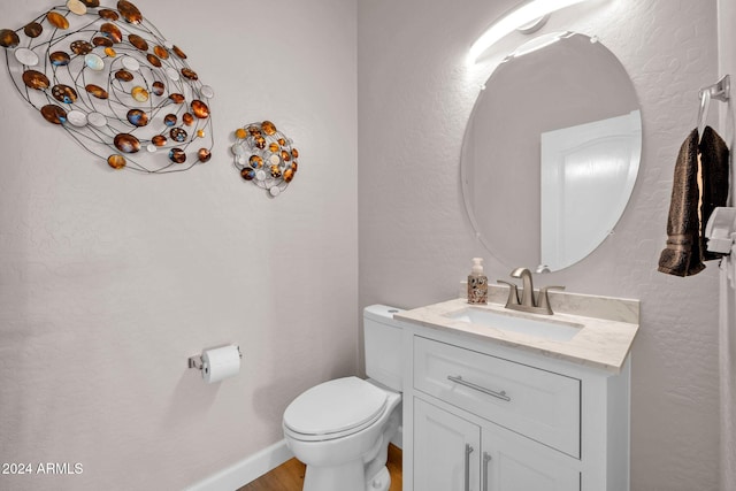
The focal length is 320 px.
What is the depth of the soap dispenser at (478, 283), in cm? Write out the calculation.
Edge pixels: (477, 257), (477, 304)
Actual size: about 19.8 cm
Apparent size = 304 - 257 = 47 px
Distance from the camera = focal length * actual size / apparent size = 320 * 19.8 / 47 = 134.8 cm
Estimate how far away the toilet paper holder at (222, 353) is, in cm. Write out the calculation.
Edge pixels: (187, 359), (242, 354)
Actual size: about 23.6 cm
Apparent size = sqrt((242 - 187)^2 + (359 - 354)^2) = 55 px
Distance from the camera = focal length * actual size / apparent size = 320 * 23.6 / 55 = 137.3 cm
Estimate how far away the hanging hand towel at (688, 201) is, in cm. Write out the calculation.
Edge pixels: (708, 125), (683, 277)
Actual size: about 31.0 cm
Apparent size = sqrt((708 - 683)^2 + (277 - 125)^2) = 154 px
Distance from the camera = focal length * actual size / apparent size = 320 * 31.0 / 154 = 64.4 cm
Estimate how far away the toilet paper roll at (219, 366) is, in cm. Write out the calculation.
Edge pixels: (202, 363), (241, 363)
Actual size: about 16.5 cm
Apparent size = 241 - 202 = 39 px
Distance from the camera = focal length * actual size / apparent size = 320 * 16.5 / 39 = 135.4 cm
